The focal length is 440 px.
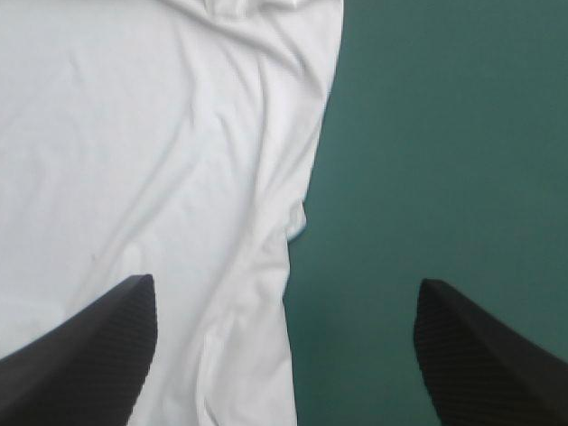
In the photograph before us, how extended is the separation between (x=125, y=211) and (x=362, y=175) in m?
0.217

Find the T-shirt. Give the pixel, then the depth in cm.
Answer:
[138,167], 40.9 cm

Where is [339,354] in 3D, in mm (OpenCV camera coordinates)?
(45, 116, 377)

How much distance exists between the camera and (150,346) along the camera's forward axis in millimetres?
119

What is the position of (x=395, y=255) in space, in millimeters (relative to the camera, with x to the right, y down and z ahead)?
(98, 37, 394)

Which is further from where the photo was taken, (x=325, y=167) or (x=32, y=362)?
(x=325, y=167)

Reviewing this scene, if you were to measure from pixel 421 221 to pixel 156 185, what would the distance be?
240 millimetres

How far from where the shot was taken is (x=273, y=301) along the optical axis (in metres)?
0.373

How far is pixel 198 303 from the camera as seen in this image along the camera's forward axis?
37.9cm

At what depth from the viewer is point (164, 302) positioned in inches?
14.99

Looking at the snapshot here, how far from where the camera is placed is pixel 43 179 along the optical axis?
406 millimetres

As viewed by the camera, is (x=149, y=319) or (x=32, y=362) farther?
(x=149, y=319)

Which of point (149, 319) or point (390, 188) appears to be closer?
point (149, 319)

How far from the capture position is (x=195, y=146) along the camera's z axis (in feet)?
1.354

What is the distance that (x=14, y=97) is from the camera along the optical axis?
1.382 feet

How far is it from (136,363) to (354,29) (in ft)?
1.343

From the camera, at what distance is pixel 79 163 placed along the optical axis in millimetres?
409

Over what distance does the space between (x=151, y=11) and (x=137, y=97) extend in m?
0.093
